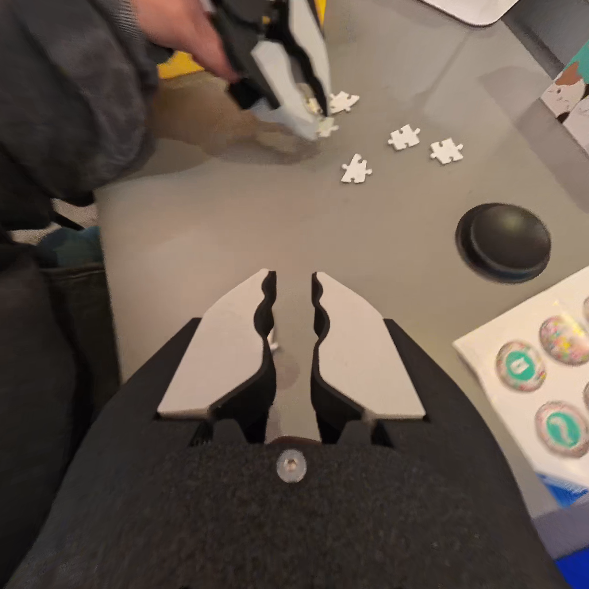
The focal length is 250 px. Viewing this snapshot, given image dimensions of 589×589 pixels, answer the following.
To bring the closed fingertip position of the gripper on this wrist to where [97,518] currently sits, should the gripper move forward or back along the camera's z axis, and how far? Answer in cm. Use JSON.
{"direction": "back", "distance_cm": 10.1}

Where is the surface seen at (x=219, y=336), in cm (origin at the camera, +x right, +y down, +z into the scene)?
(-2.6, 1.4, 8.4)

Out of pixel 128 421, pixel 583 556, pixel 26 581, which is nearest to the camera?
pixel 26 581

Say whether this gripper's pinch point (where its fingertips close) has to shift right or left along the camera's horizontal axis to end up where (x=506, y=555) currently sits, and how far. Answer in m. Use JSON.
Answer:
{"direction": "right", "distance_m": 0.034}

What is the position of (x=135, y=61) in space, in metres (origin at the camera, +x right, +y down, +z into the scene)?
(-0.144, -0.211, 0.224)

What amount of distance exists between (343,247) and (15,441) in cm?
34.1

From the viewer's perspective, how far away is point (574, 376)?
222mm

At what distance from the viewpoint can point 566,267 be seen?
248 millimetres

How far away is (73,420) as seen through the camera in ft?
0.842

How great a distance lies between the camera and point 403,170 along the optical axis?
0.285 m

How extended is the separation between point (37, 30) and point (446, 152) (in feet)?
1.275

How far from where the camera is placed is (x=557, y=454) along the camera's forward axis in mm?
208

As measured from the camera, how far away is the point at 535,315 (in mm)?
237

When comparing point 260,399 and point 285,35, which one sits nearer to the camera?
point 260,399

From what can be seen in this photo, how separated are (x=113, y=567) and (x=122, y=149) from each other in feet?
1.170

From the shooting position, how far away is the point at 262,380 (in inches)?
2.78

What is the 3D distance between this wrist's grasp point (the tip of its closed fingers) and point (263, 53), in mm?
186

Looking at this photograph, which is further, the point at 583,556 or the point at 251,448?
the point at 583,556

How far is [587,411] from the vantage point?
0.706ft

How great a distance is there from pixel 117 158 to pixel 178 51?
0.163m

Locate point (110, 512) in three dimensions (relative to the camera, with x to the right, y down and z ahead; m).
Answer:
(-0.032, 0.038, 0.043)

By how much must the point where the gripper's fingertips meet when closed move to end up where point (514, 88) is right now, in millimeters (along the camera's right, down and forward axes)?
(272, -244, 162)

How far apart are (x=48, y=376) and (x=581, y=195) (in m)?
0.578

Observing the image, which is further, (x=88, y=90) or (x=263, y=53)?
(x=88, y=90)

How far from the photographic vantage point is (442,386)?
6.9cm

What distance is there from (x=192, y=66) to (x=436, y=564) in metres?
0.483

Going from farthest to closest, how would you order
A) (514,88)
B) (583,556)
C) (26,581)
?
(514,88) → (583,556) → (26,581)
